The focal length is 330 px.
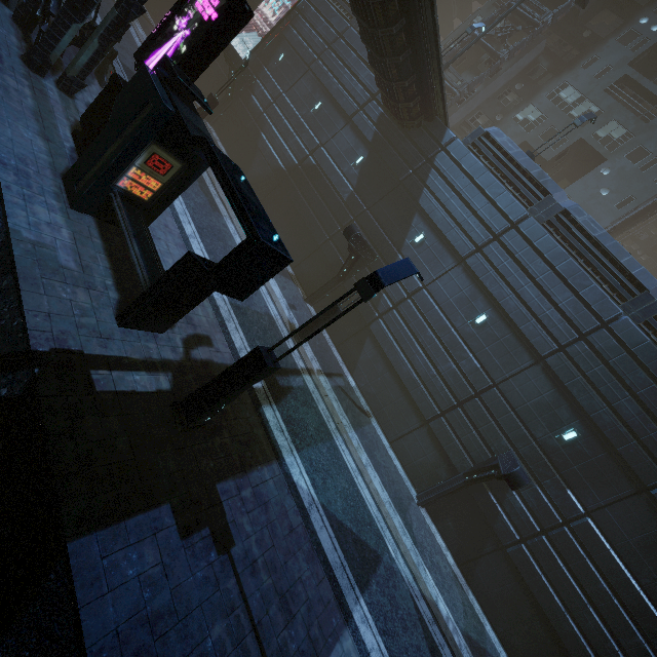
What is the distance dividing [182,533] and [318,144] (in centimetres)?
2244

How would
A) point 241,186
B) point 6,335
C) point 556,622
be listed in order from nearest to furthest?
point 6,335, point 241,186, point 556,622

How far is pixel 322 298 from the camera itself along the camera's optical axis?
19.6 m

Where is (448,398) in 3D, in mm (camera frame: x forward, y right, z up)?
(16141, 5876, -3455)

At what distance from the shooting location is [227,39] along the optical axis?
8180mm

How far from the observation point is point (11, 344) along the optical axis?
5.35 metres

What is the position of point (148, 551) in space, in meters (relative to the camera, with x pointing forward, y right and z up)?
(5.00, -2.74, -3.40)

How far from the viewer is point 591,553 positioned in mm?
13156

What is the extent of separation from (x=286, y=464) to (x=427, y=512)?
34.3 feet

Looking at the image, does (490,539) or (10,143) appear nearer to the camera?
(10,143)

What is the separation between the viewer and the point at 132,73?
17609mm

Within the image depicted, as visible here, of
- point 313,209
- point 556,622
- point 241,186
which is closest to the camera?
point 241,186

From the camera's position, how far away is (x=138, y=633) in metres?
4.34

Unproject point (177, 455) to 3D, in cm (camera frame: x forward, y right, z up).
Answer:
(638, -294, -246)

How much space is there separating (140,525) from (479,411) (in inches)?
571

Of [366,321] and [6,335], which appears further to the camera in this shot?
[366,321]

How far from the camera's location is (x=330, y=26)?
2294 cm

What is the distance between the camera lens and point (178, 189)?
877 cm

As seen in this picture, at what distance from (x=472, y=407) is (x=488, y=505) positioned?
4.34m

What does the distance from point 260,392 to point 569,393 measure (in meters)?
13.3

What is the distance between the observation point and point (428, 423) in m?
16.5

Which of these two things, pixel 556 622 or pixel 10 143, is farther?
pixel 556 622

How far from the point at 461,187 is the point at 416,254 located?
4.09 m
